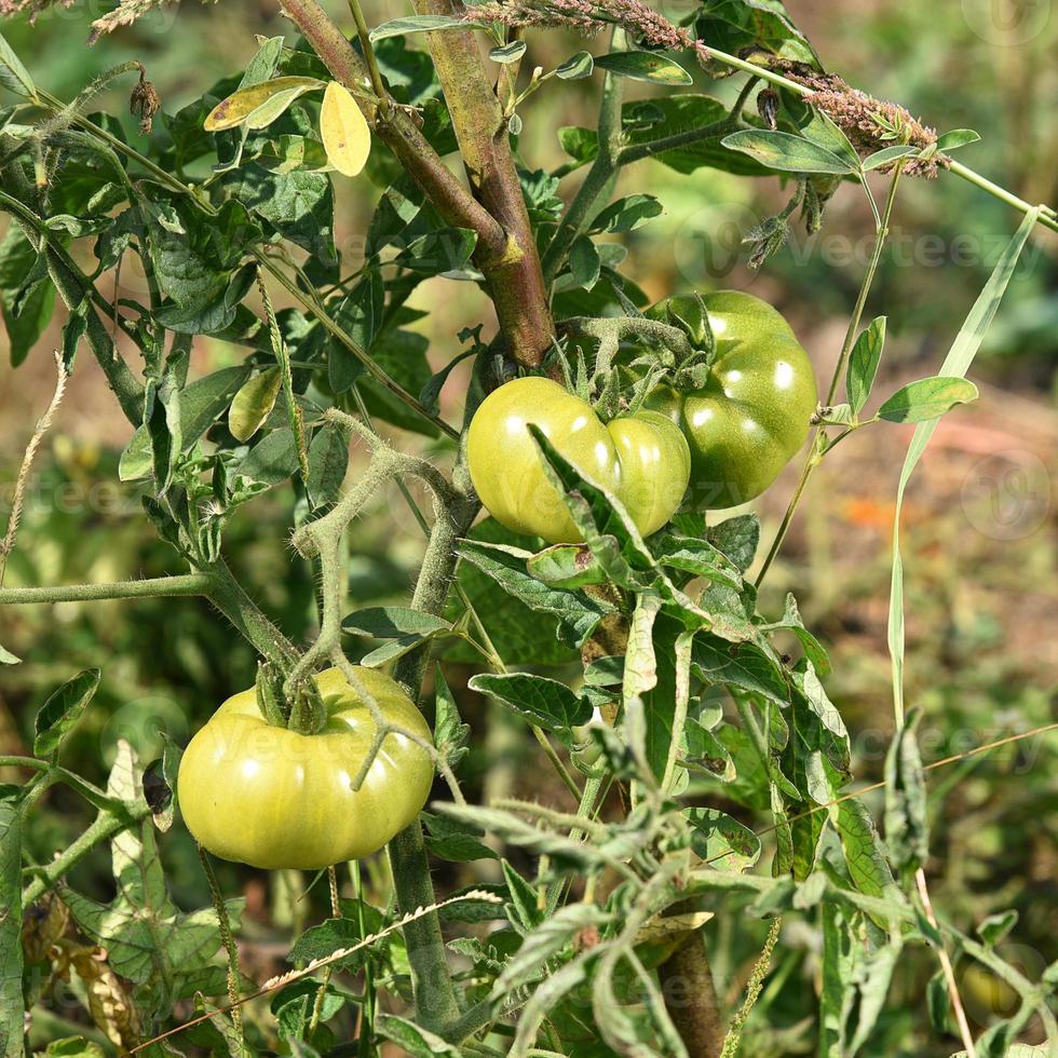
[request] In the actual world, the plant branch at [836, 377] is how far from the small green leaflet at [786, 152]?
[reply] 9.2 cm
[request] Judging by depth only, is the plant branch at [836, 377] nearer to the viewer than the green tomato at [304, 780]? Write 1 for yes and 0 for no.
[reply] 0
[request] Give me the range from the camera to the green leaf at [922, 432].
[reply] 65.5 cm
[request] Let me check the distance from the point at [252, 841] to the green tomato at [304, 780].
[reply] 2.5 cm
